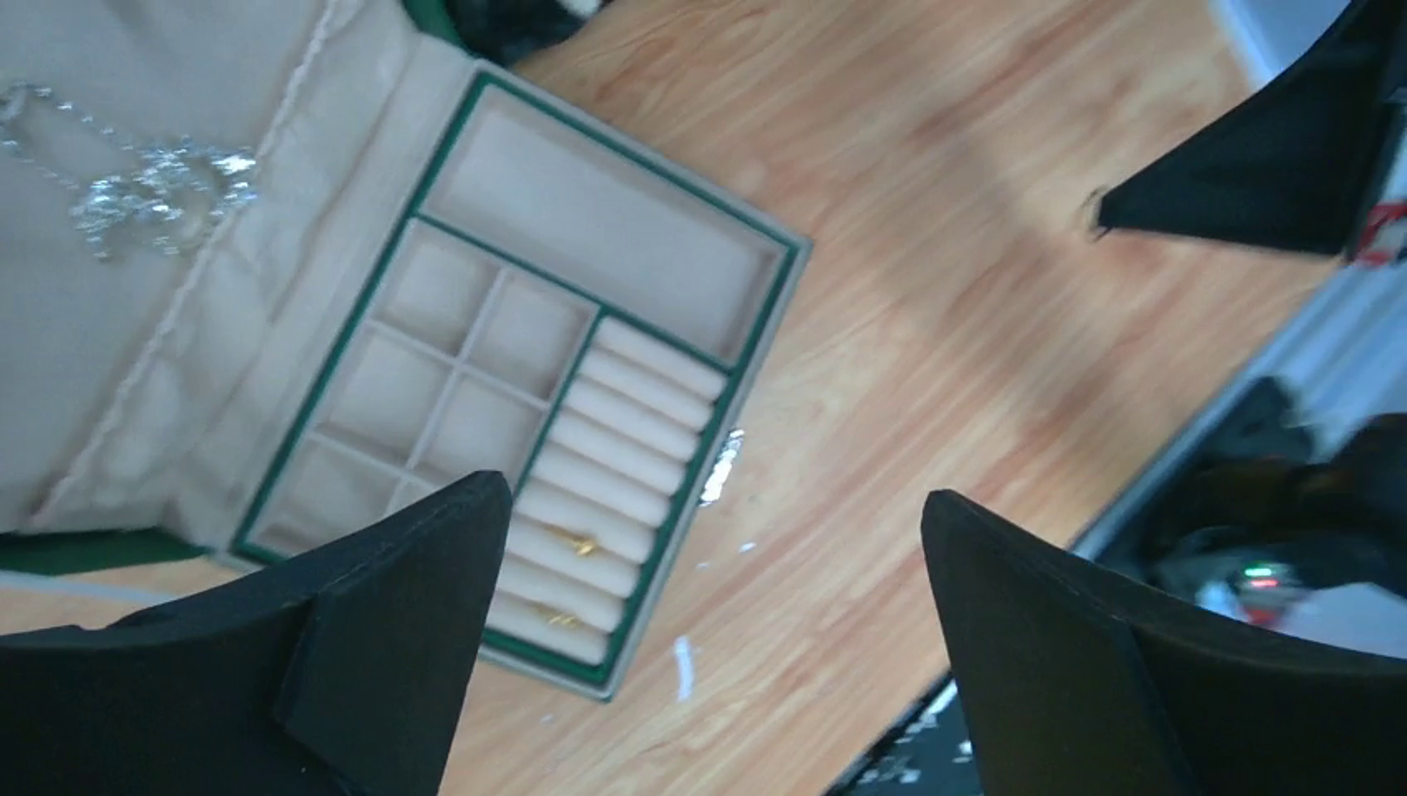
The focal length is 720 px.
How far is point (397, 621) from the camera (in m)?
0.098
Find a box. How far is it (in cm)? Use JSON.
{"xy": [555, 335], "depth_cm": 31.8}
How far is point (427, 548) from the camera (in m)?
0.108
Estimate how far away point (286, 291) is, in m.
0.271
